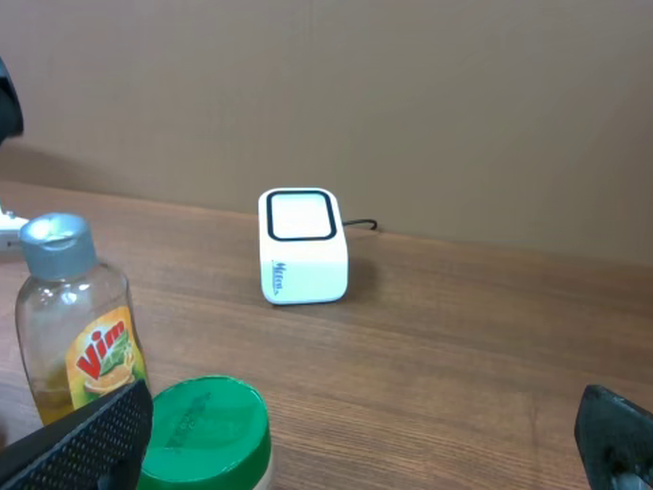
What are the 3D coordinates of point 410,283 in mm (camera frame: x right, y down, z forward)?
(98, 45, 506)

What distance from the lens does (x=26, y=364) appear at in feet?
0.84

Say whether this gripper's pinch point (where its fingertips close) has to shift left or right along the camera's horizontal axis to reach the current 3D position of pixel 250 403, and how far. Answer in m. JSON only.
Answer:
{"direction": "left", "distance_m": 0.047}

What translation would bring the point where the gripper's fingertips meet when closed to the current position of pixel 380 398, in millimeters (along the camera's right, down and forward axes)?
(35, 87, 253)

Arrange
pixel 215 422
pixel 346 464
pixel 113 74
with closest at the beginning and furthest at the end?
pixel 215 422, pixel 346 464, pixel 113 74

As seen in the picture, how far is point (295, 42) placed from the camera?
0.57 m

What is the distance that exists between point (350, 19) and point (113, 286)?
43.5 centimetres

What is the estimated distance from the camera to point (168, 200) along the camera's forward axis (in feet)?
2.39

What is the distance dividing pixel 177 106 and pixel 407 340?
0.48 m

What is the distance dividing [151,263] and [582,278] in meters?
0.53

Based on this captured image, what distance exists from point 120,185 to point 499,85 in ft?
1.95

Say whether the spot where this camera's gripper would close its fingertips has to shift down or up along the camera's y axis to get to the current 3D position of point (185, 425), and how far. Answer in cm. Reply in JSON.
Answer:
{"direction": "down", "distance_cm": 5.3}

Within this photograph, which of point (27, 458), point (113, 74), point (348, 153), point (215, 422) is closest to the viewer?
point (27, 458)

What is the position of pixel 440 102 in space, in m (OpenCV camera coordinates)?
(0.144, -0.179, 0.546)

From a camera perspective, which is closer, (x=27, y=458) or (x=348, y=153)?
(x=27, y=458)

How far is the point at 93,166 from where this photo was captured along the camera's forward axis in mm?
742

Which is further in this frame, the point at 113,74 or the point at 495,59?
the point at 113,74

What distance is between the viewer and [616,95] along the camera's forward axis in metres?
0.48

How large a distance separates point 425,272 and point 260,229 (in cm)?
20.4

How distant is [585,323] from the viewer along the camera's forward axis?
43.8 cm

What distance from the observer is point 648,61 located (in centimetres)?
46.2

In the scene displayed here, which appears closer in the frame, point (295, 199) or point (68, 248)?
point (68, 248)

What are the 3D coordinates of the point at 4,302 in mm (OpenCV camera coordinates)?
(-318, 58, 464)

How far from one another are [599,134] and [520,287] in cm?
21.2

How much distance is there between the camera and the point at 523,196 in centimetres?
56.3

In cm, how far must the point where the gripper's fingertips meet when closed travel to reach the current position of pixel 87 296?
20.2

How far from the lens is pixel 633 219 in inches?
21.03
